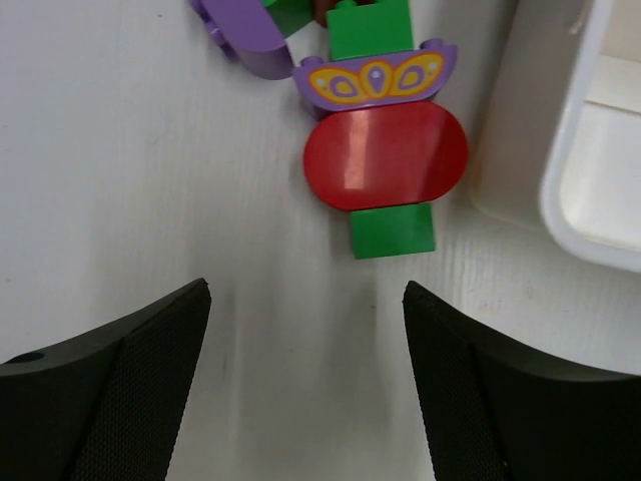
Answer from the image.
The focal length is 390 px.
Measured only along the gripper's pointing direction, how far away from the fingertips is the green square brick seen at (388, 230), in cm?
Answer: 2.1
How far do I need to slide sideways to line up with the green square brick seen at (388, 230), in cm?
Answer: right by 3.3
